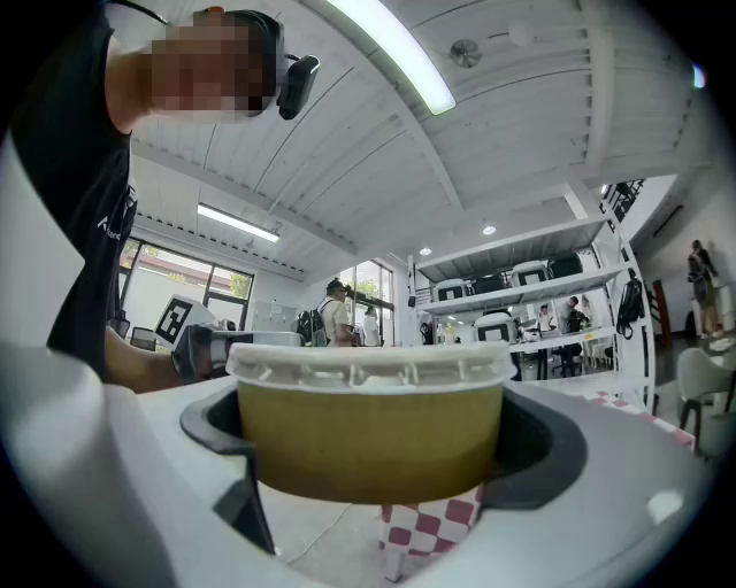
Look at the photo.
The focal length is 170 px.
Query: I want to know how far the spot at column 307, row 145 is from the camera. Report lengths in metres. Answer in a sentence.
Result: It's roughly 1.46 metres from the lens.
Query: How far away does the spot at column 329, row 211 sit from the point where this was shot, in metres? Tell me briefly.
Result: 2.49 metres, roughly.
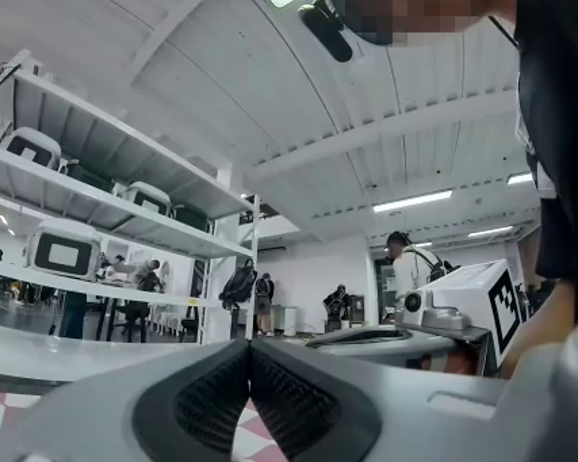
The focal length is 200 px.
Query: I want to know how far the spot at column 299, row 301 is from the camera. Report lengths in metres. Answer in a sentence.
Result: It's roughly 5.18 metres from the lens.
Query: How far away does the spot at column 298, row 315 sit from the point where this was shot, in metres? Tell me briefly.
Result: 5.07 metres, roughly.
